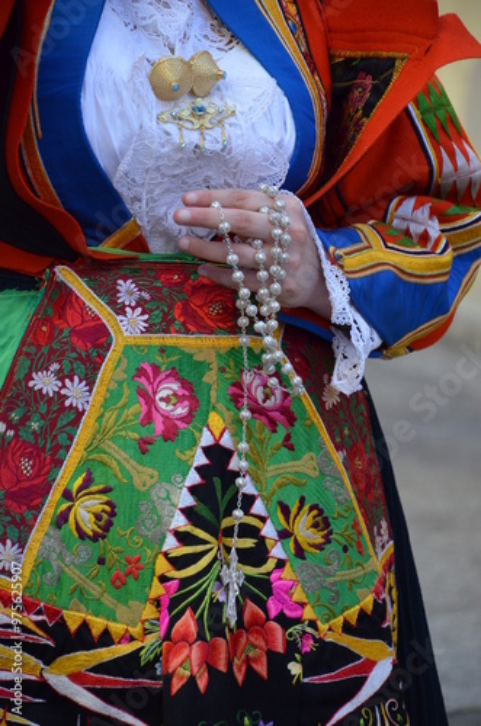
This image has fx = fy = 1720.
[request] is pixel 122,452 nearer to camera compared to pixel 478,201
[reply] Yes.
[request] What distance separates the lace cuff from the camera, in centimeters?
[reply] 154
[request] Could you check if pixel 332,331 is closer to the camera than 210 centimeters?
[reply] Yes.
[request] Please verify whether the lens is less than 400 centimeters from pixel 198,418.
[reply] Yes.
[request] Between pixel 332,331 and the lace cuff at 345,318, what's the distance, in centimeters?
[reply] 5
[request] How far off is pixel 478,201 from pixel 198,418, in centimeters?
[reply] 39
